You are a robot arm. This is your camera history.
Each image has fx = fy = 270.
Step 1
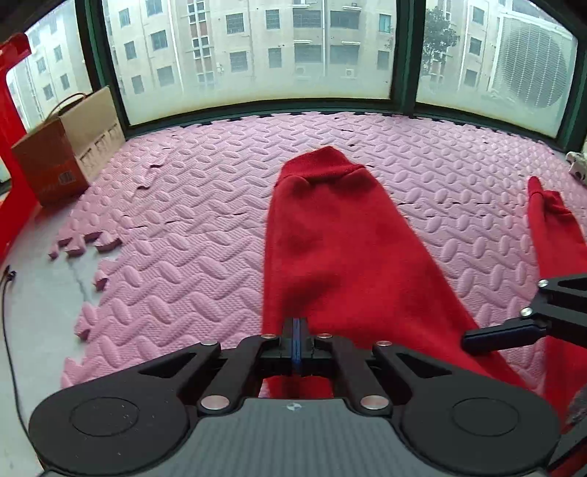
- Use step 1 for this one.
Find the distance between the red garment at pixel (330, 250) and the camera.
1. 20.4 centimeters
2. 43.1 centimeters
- 1.
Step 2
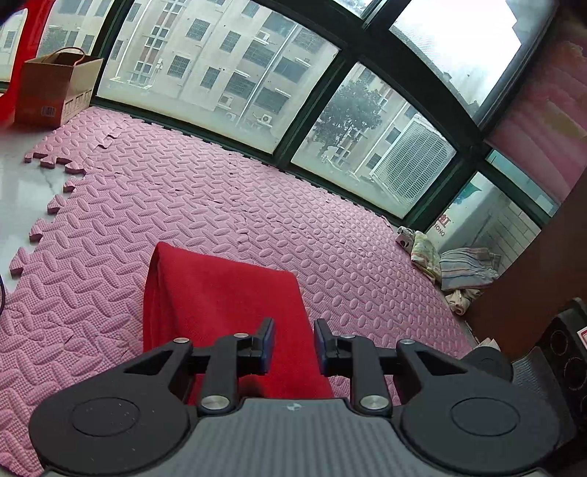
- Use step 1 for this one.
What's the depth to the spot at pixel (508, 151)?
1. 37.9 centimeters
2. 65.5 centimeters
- 1.
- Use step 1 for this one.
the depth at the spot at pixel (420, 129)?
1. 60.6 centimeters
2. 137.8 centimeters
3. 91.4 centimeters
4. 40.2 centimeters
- 4.
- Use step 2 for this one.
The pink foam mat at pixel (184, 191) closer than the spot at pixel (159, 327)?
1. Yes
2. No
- 2.
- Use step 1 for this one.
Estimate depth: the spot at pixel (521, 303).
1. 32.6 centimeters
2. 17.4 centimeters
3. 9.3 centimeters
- 2.
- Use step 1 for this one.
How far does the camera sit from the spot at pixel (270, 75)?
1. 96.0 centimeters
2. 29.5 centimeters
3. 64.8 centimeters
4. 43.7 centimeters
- 4.
